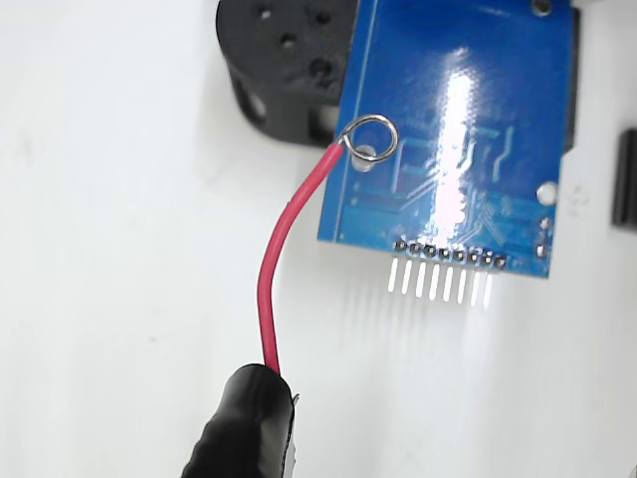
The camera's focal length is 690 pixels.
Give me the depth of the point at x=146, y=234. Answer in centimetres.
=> About 31.5 centimetres
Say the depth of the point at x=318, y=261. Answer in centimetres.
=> About 31.5 centimetres
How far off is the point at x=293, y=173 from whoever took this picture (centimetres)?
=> About 32.0 centimetres
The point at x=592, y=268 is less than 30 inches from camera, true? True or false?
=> True
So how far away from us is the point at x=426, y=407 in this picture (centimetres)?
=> About 30.8 centimetres
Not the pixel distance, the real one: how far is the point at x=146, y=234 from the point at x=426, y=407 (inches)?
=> About 6.1 inches
